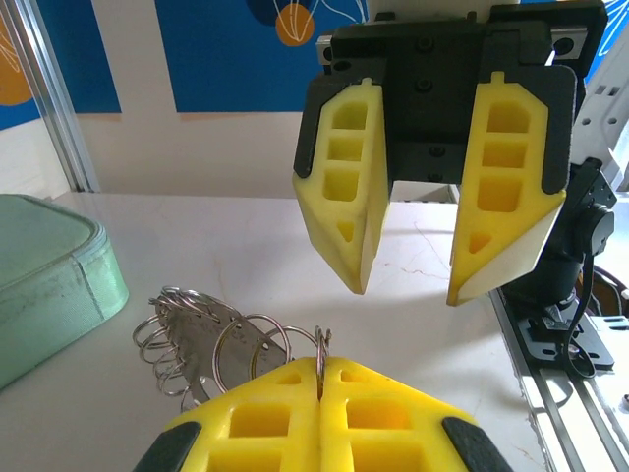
The image puts the point at (334, 382) at a depth of 7.8 centimeters.
The point at (564, 434) lies at roughly 28.1 centimeters from the camera.
Of the point at (28, 283) and the point at (474, 66), nearest the camera position is the point at (474, 66).
Of the two, the point at (200, 276) and the point at (534, 220), the one nearest the camera is the point at (534, 220).
A straight line from the point at (534, 220) to the point at (200, 276) would be 42.2 centimeters long.
In camera coordinates, the point at (43, 266) has a depth of 34.4 centimeters.
The real-world distance between the point at (43, 266) and the point at (474, 66) is approximately 37.7 centimeters.
